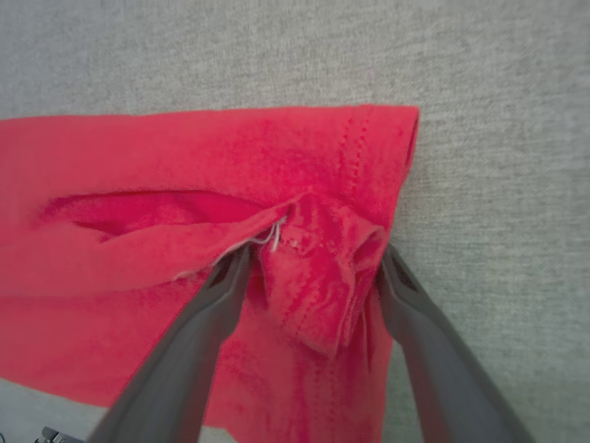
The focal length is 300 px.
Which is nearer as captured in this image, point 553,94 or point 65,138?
point 553,94

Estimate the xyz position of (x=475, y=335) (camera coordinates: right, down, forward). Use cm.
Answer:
(5.6, 3.5, 9.1)

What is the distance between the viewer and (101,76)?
0.444 ft

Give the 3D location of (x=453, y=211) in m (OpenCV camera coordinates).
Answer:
(0.048, -0.003, 0.091)

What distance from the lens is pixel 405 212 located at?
3.76 inches

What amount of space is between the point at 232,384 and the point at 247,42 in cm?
13.1

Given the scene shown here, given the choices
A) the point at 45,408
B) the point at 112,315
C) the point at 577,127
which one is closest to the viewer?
the point at 577,127

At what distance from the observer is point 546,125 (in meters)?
0.08

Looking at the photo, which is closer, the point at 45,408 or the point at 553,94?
the point at 553,94

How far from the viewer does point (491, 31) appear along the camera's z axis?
8.6cm

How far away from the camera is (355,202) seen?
0.09m

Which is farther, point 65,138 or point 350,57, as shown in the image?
point 65,138

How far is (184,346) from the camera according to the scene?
68 millimetres

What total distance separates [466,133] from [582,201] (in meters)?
0.04

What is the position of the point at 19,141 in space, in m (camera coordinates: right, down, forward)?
(-0.139, -0.040, 0.148)

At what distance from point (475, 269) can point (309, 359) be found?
6.1 cm

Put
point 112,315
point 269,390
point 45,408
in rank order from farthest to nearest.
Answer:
point 45,408, point 112,315, point 269,390

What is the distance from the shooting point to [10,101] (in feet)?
0.52

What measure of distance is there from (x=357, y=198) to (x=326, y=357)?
0.175ft

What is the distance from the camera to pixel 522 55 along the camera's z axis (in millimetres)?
83

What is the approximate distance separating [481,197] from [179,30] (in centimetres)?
12.9

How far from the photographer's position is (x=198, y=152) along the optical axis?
4.27 inches

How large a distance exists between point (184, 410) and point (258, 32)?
11.9cm
